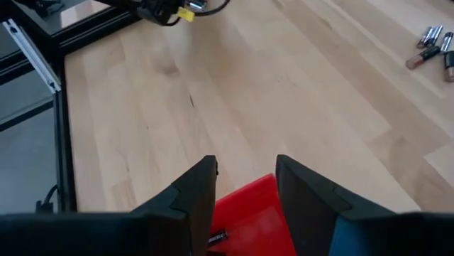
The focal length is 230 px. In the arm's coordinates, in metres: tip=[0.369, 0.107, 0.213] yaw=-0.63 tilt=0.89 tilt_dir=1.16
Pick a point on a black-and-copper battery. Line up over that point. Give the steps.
Black-and-copper battery: pixel (430, 52)
Spot straight below the gripper: (276, 221)
Gap right in the picture ≈ 0.253 m
Gap up in the picture ≈ 0.232 m
Picture right, in the arm's axes = (cos(yaw), sin(yaw)) = (cos(-0.63), sin(-0.63)) = (0.808, -0.589)
Picture up, in the arm's axes = (-sin(yaw), cos(yaw)) = (0.589, 0.808)
Move = gap right * picture right + gap up * picture up = 0.253 * (0.808, -0.589) + 0.232 * (0.589, 0.808) = (0.341, 0.038) m
Target = tip + move = (0.369, 0.107) + (0.341, 0.038) = (0.710, 0.145) m
Distance to move = sqrt(0.341^2 + 0.038^2) = 0.343 m
Lined up before the move (within 0.02 m)? 0.343 >= 0.02, so no
